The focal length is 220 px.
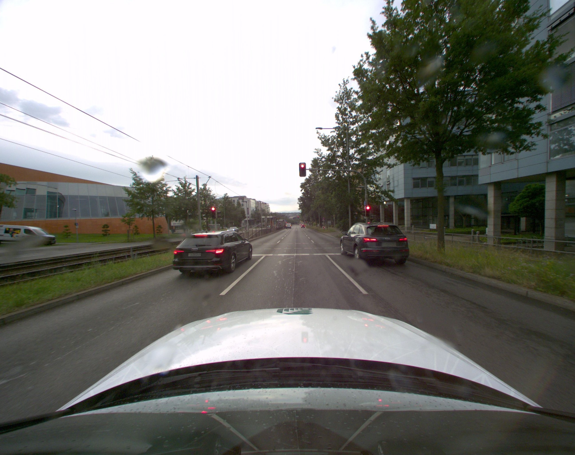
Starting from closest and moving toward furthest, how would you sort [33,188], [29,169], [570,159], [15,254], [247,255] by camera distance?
1. [247,255]
2. [570,159]
3. [15,254]
4. [33,188]
5. [29,169]

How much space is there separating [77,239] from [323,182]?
40.5m

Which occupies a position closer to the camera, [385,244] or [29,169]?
[385,244]

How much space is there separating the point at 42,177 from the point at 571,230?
9071 cm

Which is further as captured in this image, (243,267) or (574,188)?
(574,188)

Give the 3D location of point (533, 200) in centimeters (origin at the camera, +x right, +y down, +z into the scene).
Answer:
(2554, -269, 2270)

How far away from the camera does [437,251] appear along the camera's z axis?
27.8 feet

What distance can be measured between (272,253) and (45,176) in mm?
71052

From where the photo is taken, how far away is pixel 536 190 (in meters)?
22.9

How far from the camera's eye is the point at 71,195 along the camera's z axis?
42.8 meters

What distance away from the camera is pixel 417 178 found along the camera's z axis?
128ft

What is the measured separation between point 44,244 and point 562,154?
51250mm

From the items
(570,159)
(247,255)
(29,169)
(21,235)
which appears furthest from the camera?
(29,169)

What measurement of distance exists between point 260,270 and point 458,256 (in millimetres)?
6748

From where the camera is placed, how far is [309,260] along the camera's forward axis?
9457mm

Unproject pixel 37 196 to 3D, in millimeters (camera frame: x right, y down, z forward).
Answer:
(-48534, -5671, 41108)

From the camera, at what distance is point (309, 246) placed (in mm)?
16320

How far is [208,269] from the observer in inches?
280

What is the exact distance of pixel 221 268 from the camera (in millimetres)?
6585

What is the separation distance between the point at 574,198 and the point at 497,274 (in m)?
24.4

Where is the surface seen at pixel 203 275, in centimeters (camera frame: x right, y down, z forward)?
(-267, 148, 655)

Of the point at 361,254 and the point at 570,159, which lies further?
the point at 570,159

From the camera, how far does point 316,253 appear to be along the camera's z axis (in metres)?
11.9
